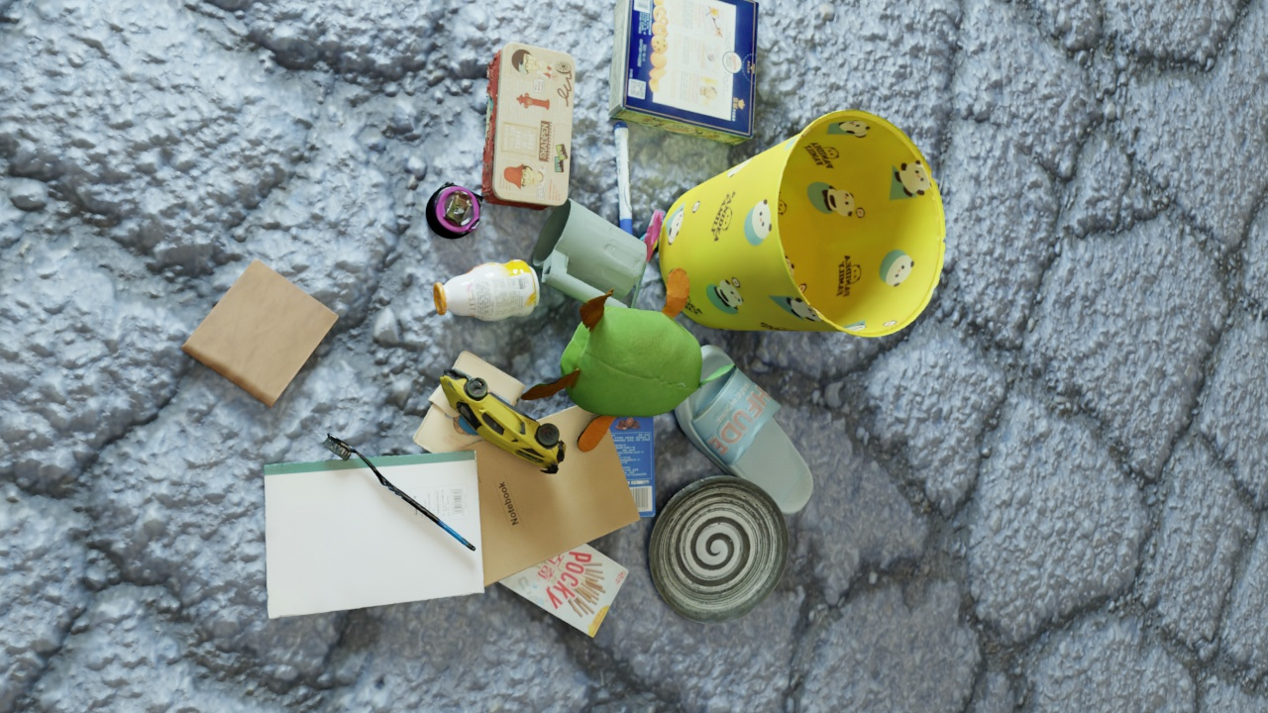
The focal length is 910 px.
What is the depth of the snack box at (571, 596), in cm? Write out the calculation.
Opposite edges: (501, 580), (595, 635)
Physical size ≈ 12.1 cm
Size in pixels = √((595 - 501)² + (635 - 580)²) = 109 px
Distance from the camera = focal length × physical size / size in pixels = 910 × 12.1 / 109 = 101.0 cm
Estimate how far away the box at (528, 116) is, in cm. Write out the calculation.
Opposite edges: (532, 45), (522, 207)
Physical size ≈ 18.0 cm
Size in pixels = √((532 - 522)² + (207 - 45)²) = 162 px
Distance from the camera = focal length × physical size / size in pixels = 910 × 18.0 / 162 = 101.1 cm
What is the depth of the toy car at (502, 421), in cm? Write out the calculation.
Opposite edges: (439, 380), (563, 460)
Physical size ≈ 15.2 cm
Size in pixels = √((563 - 439)² + (460 - 380)²) = 148 px
Distance from the camera = focal length × physical size / size in pixels = 910 × 15.2 / 148 = 93.5 cm
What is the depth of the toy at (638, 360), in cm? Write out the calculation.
Opposite edges: (521, 398), (677, 322)
Physical size ≈ 18.5 cm
Size in pixels = √((677 - 521)² + (398 - 322)²) = 174 px
Distance from the camera = focal length × physical size / size in pixels = 910 × 18.5 / 174 = 96.8 cm
